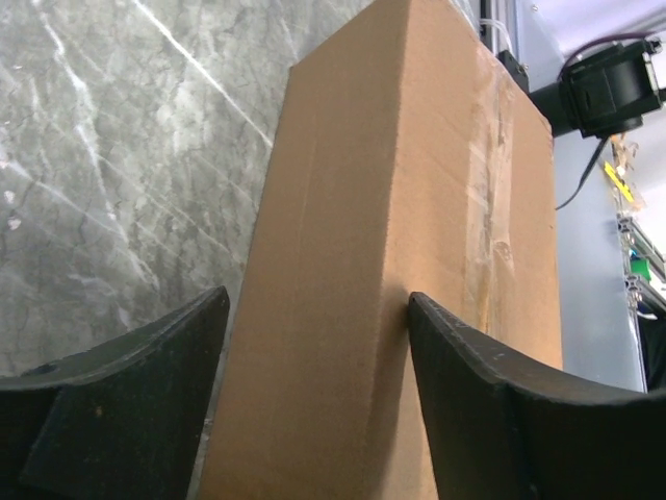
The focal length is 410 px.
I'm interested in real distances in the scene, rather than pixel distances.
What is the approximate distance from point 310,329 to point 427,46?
0.143 m

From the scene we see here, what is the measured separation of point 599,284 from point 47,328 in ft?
2.443

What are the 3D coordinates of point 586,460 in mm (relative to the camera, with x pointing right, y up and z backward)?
(31, -26, -50)

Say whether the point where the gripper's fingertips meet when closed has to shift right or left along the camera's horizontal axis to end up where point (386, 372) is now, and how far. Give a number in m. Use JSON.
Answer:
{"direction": "right", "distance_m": 0.025}

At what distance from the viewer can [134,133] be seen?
0.646 feet

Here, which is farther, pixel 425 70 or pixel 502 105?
pixel 502 105

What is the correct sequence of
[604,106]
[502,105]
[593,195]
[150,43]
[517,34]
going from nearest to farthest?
[150,43]
[502,105]
[604,106]
[517,34]
[593,195]

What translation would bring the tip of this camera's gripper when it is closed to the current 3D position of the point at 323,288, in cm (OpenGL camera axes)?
(0.2, 0.3, -1.9)

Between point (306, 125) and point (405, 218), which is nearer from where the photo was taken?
point (405, 218)

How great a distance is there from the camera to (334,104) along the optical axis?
211 mm

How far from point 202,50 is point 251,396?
189mm

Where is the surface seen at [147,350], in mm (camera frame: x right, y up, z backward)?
(-41, -22, -89)

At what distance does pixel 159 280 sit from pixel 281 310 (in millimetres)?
61

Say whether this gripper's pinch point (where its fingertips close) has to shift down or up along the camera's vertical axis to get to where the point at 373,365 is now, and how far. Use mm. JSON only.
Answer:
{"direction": "down", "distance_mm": 20}

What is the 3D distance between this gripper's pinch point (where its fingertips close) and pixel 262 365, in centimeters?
5.3

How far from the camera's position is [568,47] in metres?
0.737

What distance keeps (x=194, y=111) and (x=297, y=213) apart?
0.271 ft

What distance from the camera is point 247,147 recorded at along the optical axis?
0.240 m

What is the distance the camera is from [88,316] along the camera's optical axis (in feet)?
0.563

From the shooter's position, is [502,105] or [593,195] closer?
[502,105]

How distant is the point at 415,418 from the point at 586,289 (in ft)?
1.907

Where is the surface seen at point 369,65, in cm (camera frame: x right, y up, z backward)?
(1.9, 9.2, -19.8)

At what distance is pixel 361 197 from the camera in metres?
0.170

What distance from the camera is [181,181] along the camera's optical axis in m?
0.209

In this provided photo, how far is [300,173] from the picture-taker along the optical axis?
8.49 inches

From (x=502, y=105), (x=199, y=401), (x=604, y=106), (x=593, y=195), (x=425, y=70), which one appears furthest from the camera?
(x=593, y=195)

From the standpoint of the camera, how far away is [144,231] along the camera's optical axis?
0.631 ft
